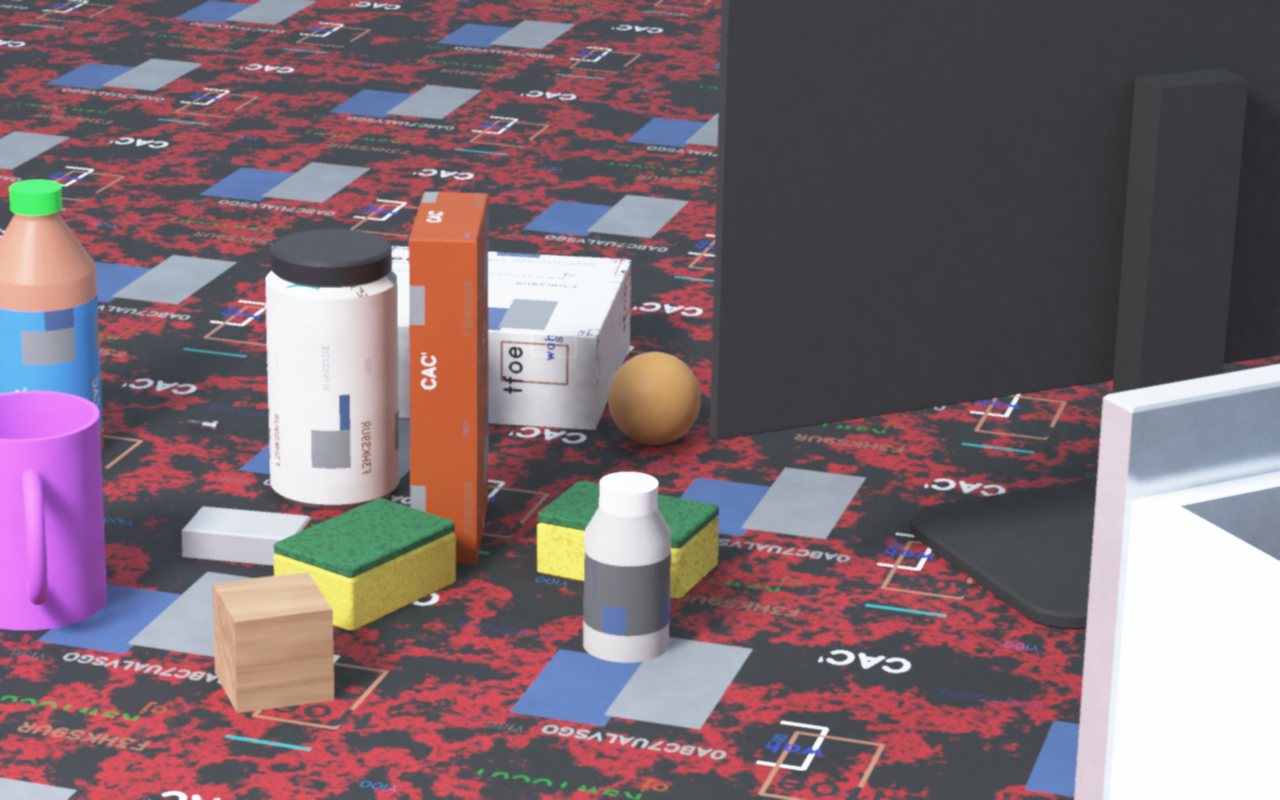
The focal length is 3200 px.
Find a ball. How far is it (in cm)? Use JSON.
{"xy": [654, 398], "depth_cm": 193.3}
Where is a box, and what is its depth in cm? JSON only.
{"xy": [450, 363], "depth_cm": 174.4}
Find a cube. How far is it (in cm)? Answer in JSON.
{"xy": [273, 642], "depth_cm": 159.5}
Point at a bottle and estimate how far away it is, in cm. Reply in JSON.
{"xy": [47, 301], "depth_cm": 187.8}
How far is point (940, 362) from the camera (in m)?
1.718
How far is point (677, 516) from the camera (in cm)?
176.0
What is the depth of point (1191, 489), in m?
0.796
